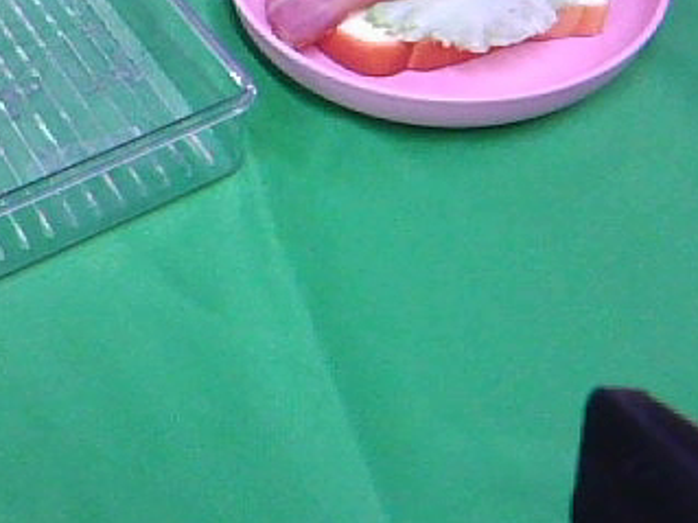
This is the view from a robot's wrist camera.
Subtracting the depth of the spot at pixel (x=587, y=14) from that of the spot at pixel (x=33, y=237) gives -4.0 inches.
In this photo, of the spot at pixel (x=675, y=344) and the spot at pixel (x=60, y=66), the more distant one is the spot at pixel (x=60, y=66).
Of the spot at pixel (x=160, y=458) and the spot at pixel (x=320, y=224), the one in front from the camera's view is the spot at pixel (x=160, y=458).
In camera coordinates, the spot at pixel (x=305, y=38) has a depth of 19.7 inches.
